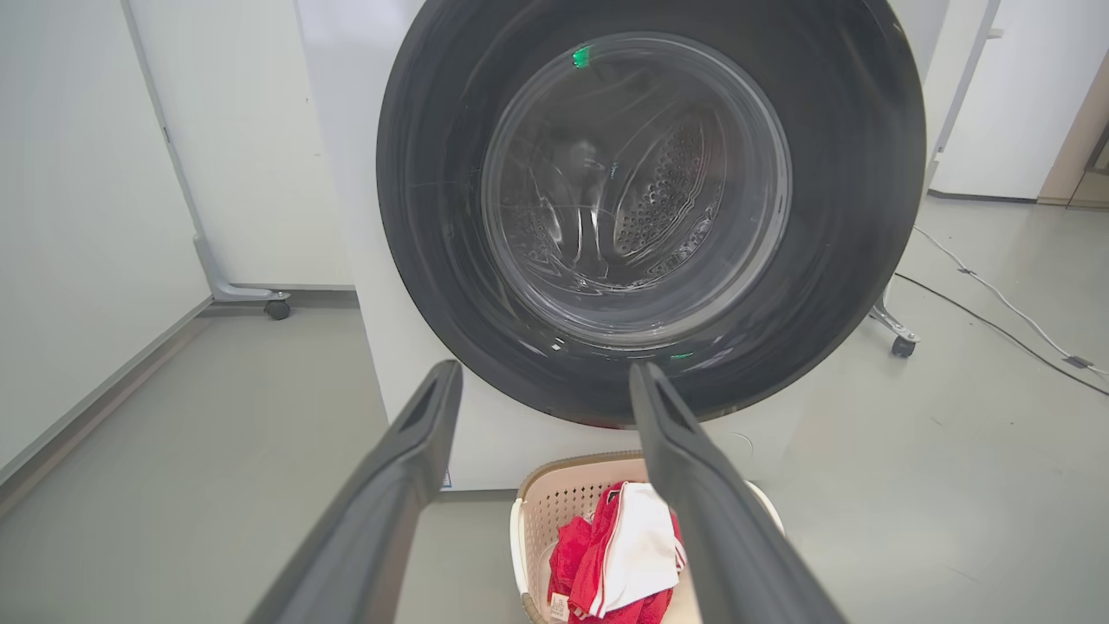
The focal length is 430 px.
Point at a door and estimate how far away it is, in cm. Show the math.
Position in the image: (850, 217)
Edges: (381, 214), (916, 214)
Apparent size = 916 - 381 = 535 px
True size ≈ 45.6 cm
Depth = focal length × true size / apparent size = 430 × 45.6 / 535 = 36.7 cm
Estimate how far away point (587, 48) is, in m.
0.371
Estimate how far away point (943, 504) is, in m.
0.653
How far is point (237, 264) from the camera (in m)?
1.022
